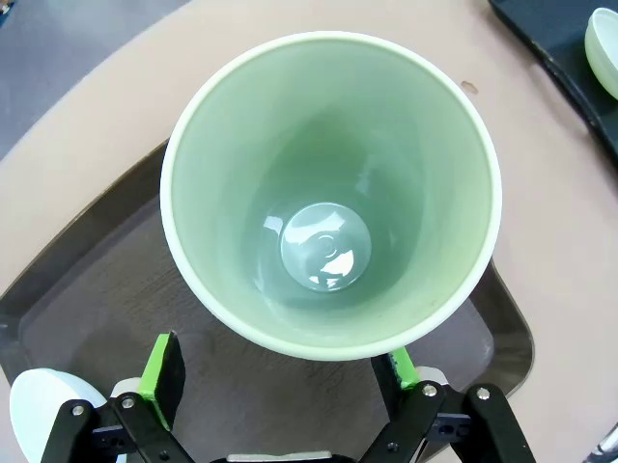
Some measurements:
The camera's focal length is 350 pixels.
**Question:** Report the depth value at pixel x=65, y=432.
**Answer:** 7.5 centimetres.

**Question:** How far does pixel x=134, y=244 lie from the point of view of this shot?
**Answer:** 25.4 centimetres.

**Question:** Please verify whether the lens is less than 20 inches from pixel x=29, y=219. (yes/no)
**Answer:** Yes.

